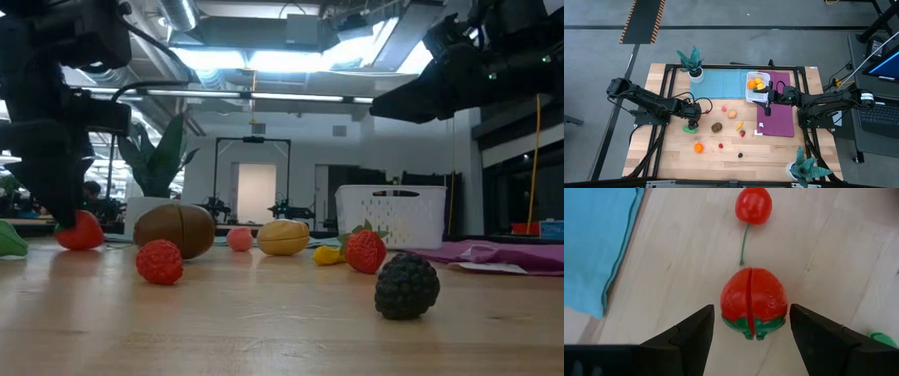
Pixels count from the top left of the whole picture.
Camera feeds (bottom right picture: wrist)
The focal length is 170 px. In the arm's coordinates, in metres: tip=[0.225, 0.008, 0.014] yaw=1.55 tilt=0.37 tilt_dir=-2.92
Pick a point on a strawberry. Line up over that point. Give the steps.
Strawberry: at (753, 301)
Spot straight below the gripper: (748, 313)
Error right in the image ≈ 0.003 m
Error up in the image ≈ 0.009 m
Image right, in the arm's axes = (cos(yaw), sin(yaw)) = (cos(1.55), sin(1.55)) = (0.021, 1.000)
Image up, in the arm's axes = (-sin(yaw), cos(yaw)) = (-1.000, 0.021)
Move = error right * image right + error up * image up = 0.003 * (0.021, 1.000) + 0.009 * (-1.000, 0.021) = (-0.009, 0.003) m
Target = tip + move = (0.225, 0.008) + (-0.009, 0.003) = (0.216, 0.011) m
Length of the move = sqrt((-0.009)^2 + 0.003^2) = 0.009 m
Lined up before the move (within 0.02 m)? 0.009 < 0.02, so yes
